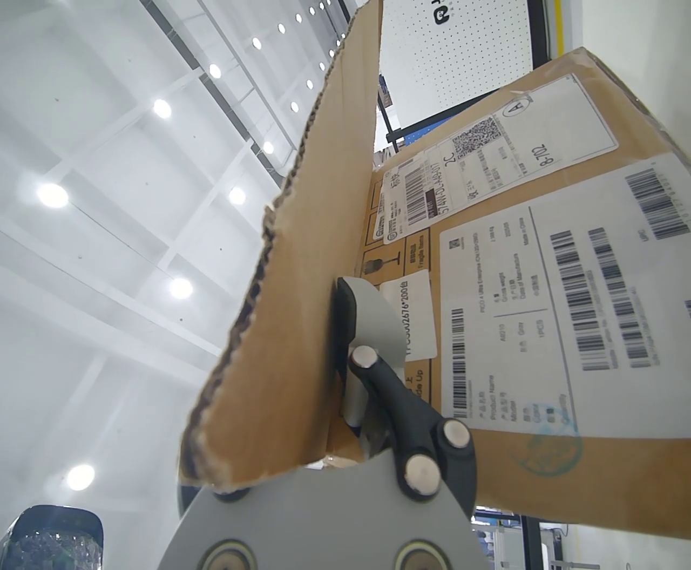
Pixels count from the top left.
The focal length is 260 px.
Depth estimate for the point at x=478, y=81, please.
About 1583 millimeters
